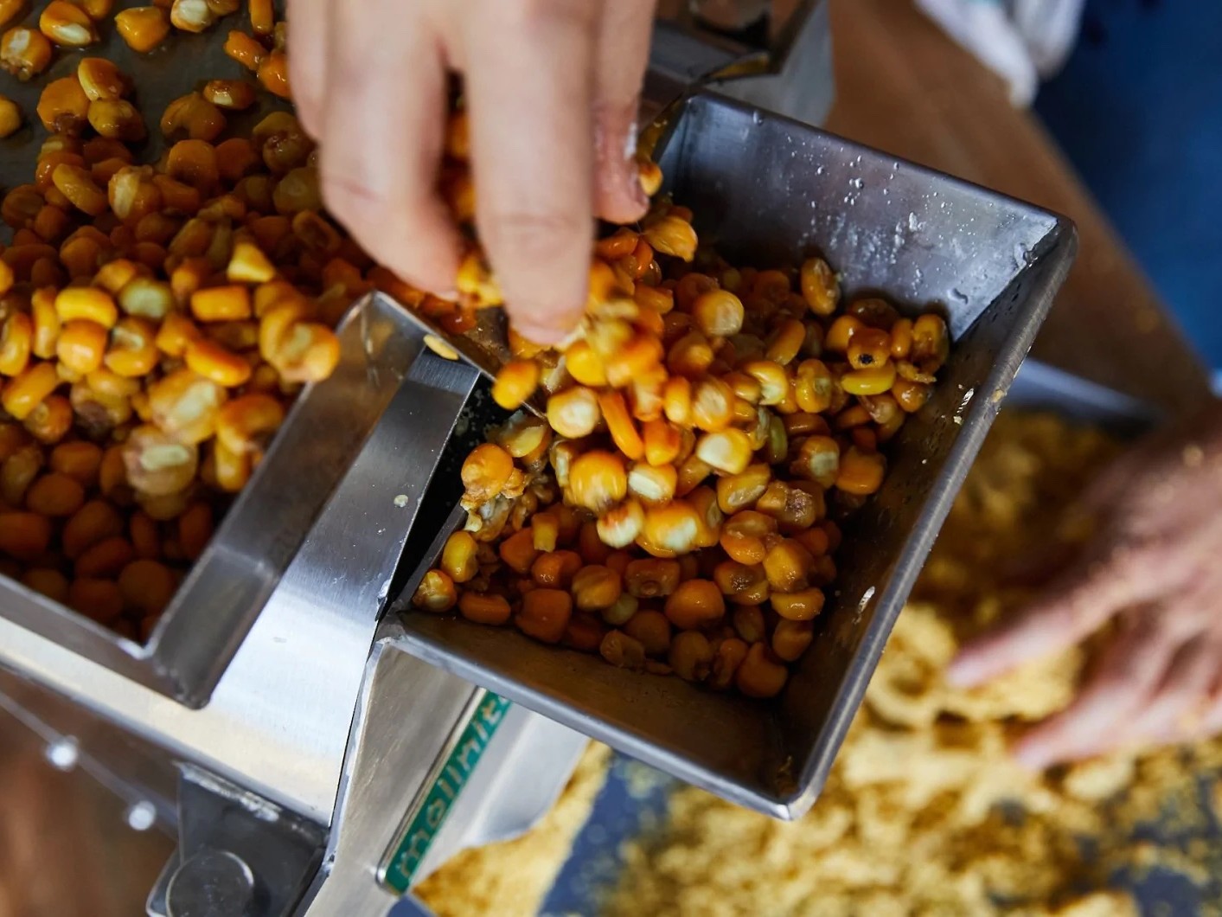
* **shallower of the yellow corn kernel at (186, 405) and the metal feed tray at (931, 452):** the yellow corn kernel
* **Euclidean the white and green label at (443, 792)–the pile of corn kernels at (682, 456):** 11 cm
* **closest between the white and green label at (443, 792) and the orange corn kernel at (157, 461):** the orange corn kernel
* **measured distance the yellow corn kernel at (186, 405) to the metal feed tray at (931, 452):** 17 cm
